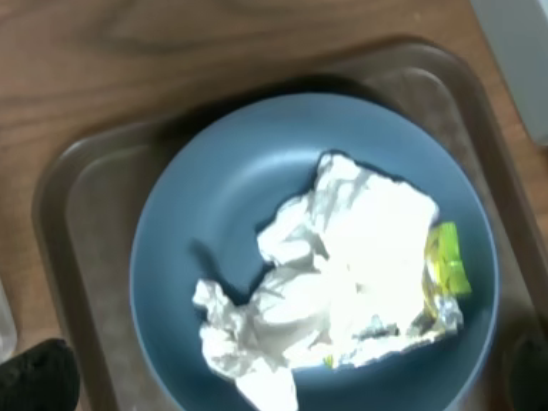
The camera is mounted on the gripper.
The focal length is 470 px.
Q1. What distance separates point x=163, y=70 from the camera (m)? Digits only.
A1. 0.315

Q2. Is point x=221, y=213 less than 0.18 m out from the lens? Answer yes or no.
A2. No

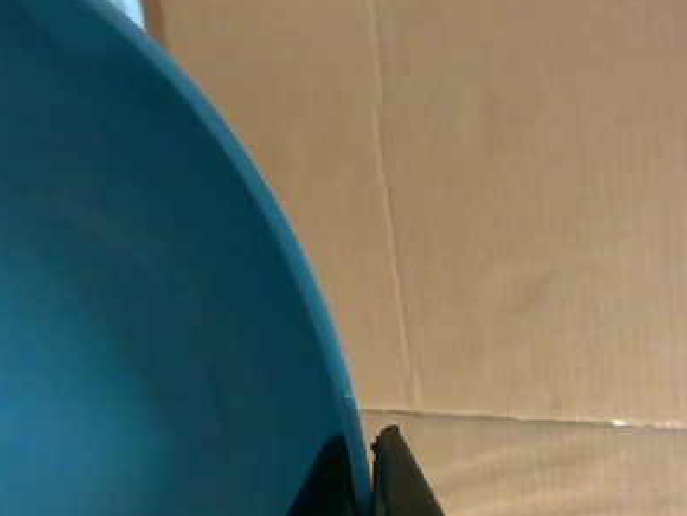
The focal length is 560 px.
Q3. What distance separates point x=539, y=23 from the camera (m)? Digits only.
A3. 0.316

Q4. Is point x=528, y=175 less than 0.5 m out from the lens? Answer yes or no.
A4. Yes

